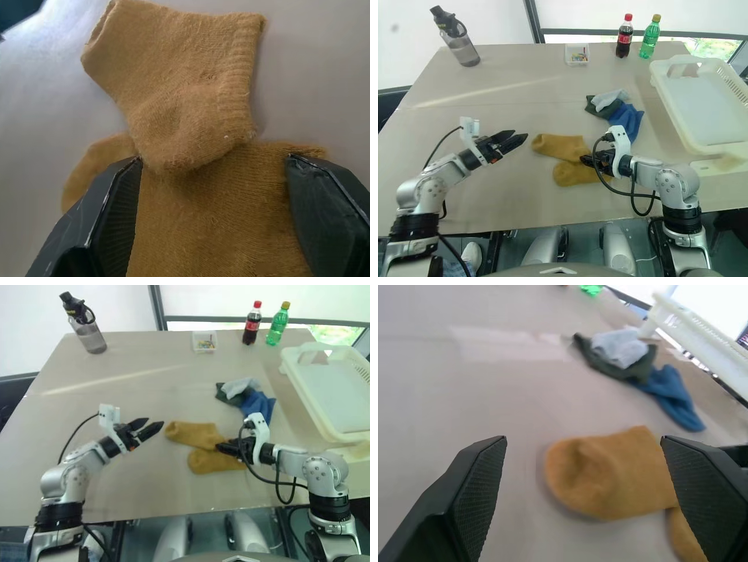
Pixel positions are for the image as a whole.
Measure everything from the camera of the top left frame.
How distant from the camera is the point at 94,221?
0.205ft

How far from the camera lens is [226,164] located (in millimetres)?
106

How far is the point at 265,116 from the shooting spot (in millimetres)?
114

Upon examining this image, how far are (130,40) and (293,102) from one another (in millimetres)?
111

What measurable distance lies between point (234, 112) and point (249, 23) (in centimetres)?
4.7

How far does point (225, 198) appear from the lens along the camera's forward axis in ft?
0.34

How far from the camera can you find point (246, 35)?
0.379ft

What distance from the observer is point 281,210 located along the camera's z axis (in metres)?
0.09

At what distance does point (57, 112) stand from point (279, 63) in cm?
18.6

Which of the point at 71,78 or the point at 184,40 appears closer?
the point at 184,40

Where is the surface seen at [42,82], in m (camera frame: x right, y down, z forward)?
(-0.144, -0.057, 0.263)

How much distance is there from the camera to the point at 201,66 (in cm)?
12.4

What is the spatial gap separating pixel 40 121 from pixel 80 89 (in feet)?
0.18

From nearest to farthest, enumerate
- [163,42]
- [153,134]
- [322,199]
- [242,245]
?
[322,199] → [242,245] → [153,134] → [163,42]

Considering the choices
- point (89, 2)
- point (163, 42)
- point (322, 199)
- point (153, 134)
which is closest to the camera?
point (322, 199)

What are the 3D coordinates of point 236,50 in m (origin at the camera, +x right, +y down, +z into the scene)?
(0.023, -0.039, 0.115)

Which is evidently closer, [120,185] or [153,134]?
[120,185]

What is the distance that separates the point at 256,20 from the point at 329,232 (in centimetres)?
9.3

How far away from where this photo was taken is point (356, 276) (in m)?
0.06

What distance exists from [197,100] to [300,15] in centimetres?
6.7

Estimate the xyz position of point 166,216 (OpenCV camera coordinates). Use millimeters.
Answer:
(-8, 34, 114)

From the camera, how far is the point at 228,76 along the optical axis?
10.9 centimetres

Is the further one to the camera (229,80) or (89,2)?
(89,2)
